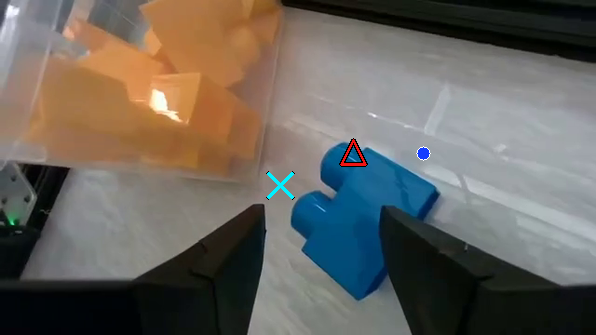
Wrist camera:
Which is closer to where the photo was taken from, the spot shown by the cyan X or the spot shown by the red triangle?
spot shown by the red triangle
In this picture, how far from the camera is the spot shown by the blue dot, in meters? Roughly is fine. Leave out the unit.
0.17
